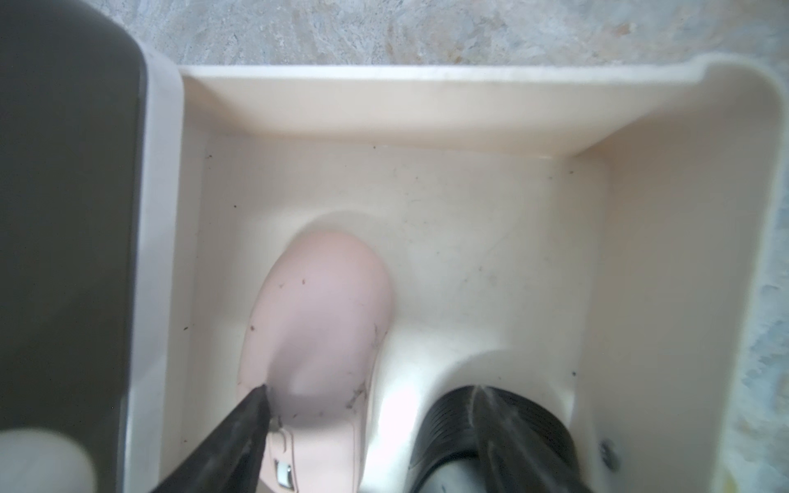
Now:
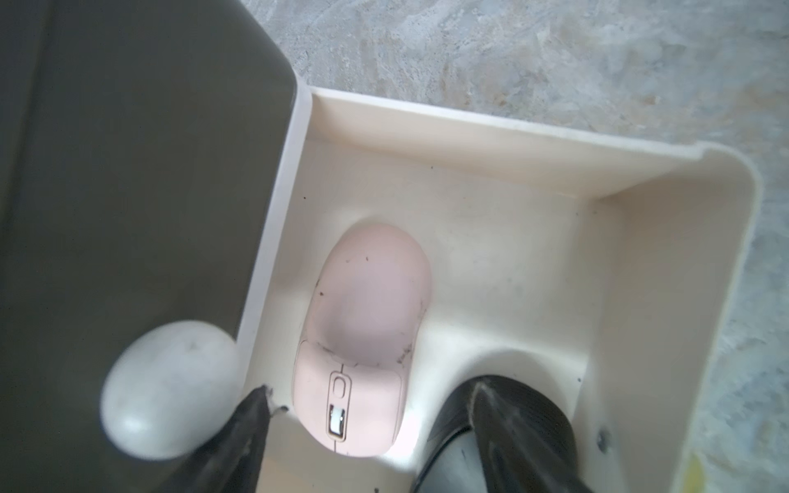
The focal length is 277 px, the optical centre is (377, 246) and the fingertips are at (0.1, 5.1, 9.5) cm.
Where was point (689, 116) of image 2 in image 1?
[670, 41]
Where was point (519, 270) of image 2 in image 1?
[491, 255]
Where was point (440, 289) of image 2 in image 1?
[402, 291]
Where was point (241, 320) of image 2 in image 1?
[129, 391]
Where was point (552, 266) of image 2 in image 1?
[530, 243]
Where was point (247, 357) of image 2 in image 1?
[155, 426]
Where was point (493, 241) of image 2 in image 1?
[457, 225]
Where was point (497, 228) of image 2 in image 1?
[464, 208]
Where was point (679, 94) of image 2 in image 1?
[656, 16]
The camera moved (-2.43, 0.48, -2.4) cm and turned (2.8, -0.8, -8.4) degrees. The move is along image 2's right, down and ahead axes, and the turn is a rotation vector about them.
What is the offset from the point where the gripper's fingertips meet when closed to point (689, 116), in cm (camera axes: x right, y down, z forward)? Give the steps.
Match in image 1: (670, 41)
Lens distortion: small, but non-square pixels can throw off triangulation
Depth by eye ≈ 18.6 cm
Right of the camera ≈ 21.0 cm
Down from the camera ≈ -8.2 cm
Offset = (right, down, depth) − fingertips = (21.0, -8.2, 18.6) − (0.1, 5.1, 9.5) = (20.9, -13.3, 9.1) cm
Is that point where the fingertips would close? no
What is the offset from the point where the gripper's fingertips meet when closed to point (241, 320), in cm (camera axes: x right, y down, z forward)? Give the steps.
Match in image 1: (129, 391)
Lens distortion: small
With the camera's turn undone = (129, 391) rotated by (-2.8, 0.8, 8.4) degrees = (111, 368)
Disparity in x = 111 − 241 = -130 px
Pixels from centre = 111 − 377 = -266 px
Depth = (focal length × move right − pixels from centre × move ahead) / disparity = (277 × (-2.43) − (-266) × (-2.4)) / (-130) = (-673.11 − 638.4) / (-130) = -1311.51 / (-130) = 10.1 cm
Right of the camera ≈ -4.9 cm
Down from the camera ≈ 2.5 cm
Offset = (right, down, depth) − fingertips = (-4.9, 2.5, 10.1) − (0.1, 5.1, 9.5) = (-5.0, -2.6, 0.6) cm
Is that point where the fingertips would close? no
